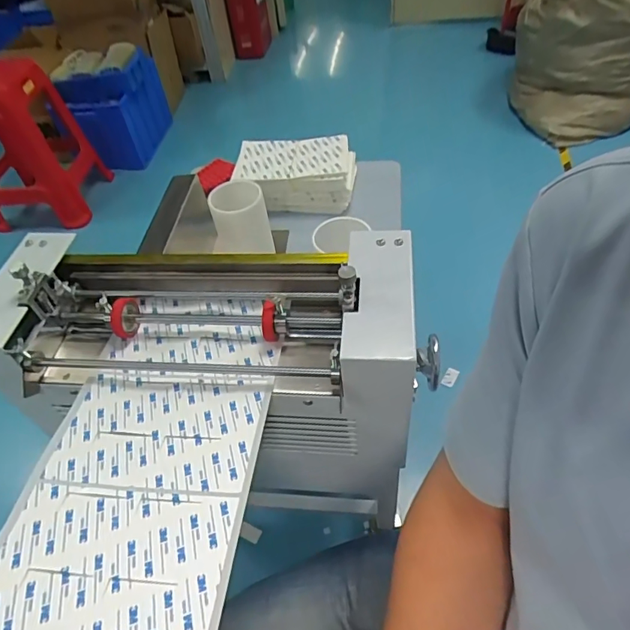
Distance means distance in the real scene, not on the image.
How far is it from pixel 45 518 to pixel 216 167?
2.829 ft

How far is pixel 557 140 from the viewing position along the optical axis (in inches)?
82.76

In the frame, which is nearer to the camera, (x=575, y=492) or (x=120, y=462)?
(x=575, y=492)

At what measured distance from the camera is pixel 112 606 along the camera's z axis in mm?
375

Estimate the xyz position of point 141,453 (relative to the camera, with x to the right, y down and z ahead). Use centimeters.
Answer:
(-17.2, 13.8, 47.3)

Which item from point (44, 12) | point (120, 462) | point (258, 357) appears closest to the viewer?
point (120, 462)

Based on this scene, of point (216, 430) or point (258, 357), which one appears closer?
point (216, 430)

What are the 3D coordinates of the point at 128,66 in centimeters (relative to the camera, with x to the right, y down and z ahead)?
(-77.4, -103.3, 197.5)

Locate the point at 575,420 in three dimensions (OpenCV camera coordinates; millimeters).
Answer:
(133, 54, 242)

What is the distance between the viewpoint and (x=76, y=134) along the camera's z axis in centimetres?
201.0

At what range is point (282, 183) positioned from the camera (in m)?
0.96

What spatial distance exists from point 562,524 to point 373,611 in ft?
1.09

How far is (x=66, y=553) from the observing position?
1.340 feet

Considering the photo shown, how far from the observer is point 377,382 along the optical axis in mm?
476

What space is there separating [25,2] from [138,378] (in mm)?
2331

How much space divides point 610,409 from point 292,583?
0.50 m

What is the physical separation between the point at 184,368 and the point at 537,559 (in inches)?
14.53

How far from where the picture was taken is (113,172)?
2060mm

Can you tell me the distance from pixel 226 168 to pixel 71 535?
875 millimetres

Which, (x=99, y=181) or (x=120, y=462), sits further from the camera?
(x=99, y=181)

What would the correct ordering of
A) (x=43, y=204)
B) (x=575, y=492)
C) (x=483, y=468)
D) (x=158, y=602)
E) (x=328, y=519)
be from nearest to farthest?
(x=575, y=492), (x=483, y=468), (x=158, y=602), (x=328, y=519), (x=43, y=204)

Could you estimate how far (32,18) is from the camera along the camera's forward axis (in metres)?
2.15

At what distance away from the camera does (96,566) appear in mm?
398
